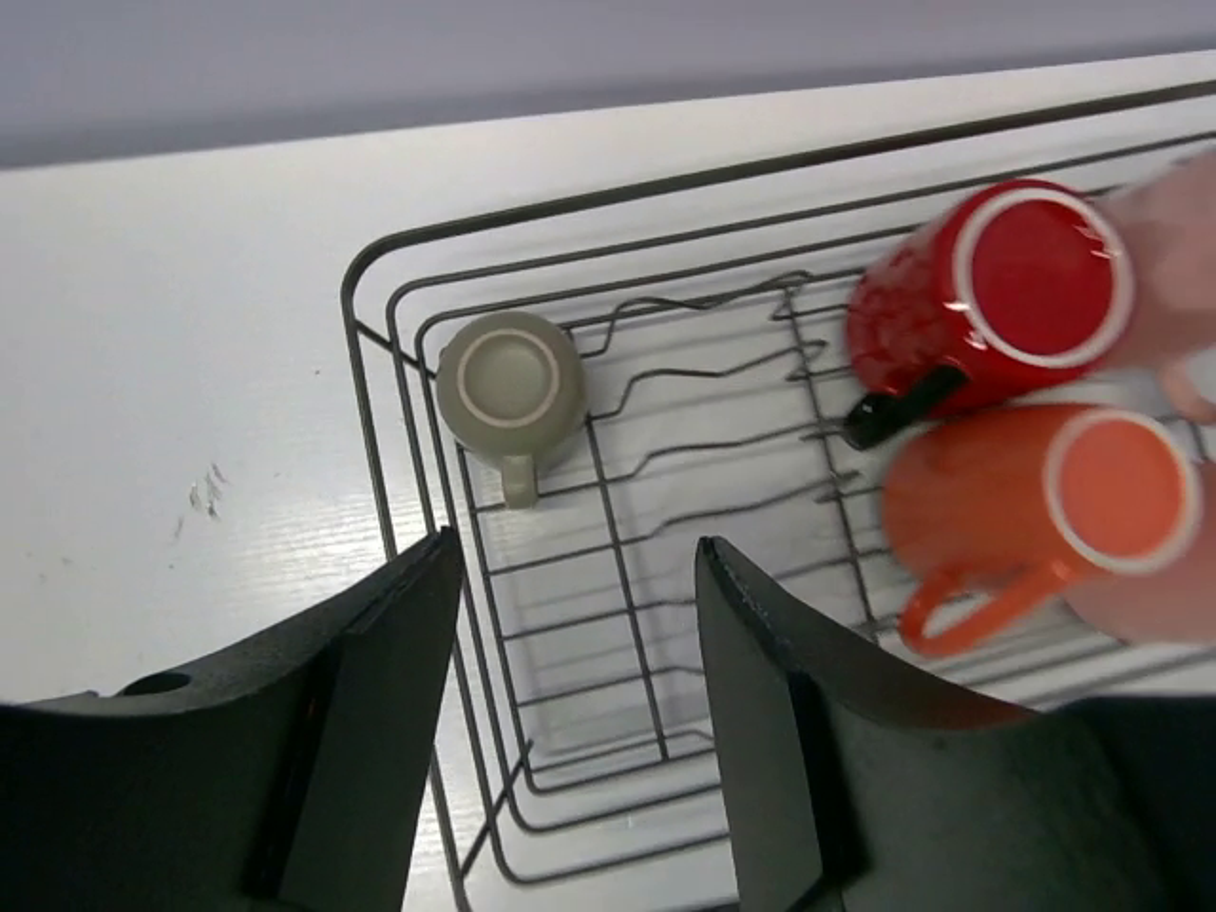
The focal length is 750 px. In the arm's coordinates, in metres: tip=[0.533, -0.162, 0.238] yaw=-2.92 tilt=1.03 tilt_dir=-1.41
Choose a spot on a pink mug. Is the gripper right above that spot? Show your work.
Pink mug: pixel (1163, 217)
Going straight down, the gripper lands at: (555, 559)
Error right in the image ~ 0.228 m
Error up in the image ~ 0.131 m
Image right, in the arm's axes = (cos(yaw), sin(yaw)) = (cos(-2.92), sin(-2.92)) = (-0.976, -0.220)
Image up, in the arm's axes = (-sin(yaw), cos(yaw)) = (0.220, -0.976)
Move = error right * image right + error up * image up = 0.228 * (-0.976, -0.220) + 0.131 * (0.220, -0.976) = (-0.194, -0.178) m
New position = tip + move = (0.533, -0.162) + (-0.194, -0.178) = (0.339, -0.340) m
Distance to move = sqrt((-0.194)**2 + (-0.178)**2) = 0.263 m
Lined up (within 0.02 m)? 0.263 >= 0.02, so no
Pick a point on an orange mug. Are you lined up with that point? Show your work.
Orange mug: pixel (1028, 502)
Going straight down, the gripper lands at: (555, 559)
Error right in the image ~ 0.164 m
Error up in the image ~ 0.021 m
Image right, in the arm's axes = (cos(yaw), sin(yaw)) = (cos(-2.92), sin(-2.92)) = (-0.976, -0.220)
Image up, in the arm's axes = (-sin(yaw), cos(yaw)) = (0.220, -0.976)
Move = error right * image right + error up * image up = 0.164 * (-0.976, -0.220) + 0.021 * (0.220, -0.976) = (-0.155, -0.057) m
New position = tip + move = (0.533, -0.162) + (-0.155, -0.057) = (0.378, -0.219) m
Distance to move = sqrt((-0.155)**2 + (-0.057)**2) = 0.165 m
Lined up (within 0.02 m)? 0.165 >= 0.02, so no
